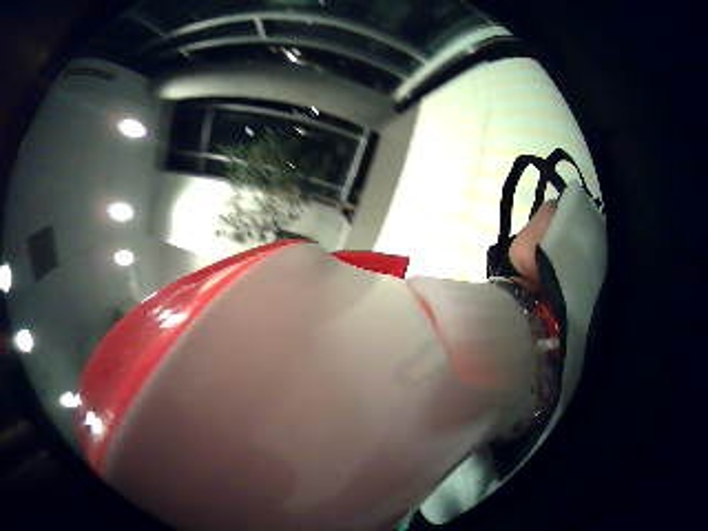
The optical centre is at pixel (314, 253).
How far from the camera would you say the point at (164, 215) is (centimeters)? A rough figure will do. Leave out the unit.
291
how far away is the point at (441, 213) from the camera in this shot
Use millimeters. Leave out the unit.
410
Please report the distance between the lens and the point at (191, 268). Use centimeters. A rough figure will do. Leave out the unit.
339
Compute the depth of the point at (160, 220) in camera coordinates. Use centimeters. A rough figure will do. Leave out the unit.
292
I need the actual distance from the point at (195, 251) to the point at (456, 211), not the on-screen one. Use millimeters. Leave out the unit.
4151
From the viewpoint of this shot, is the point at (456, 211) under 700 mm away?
yes
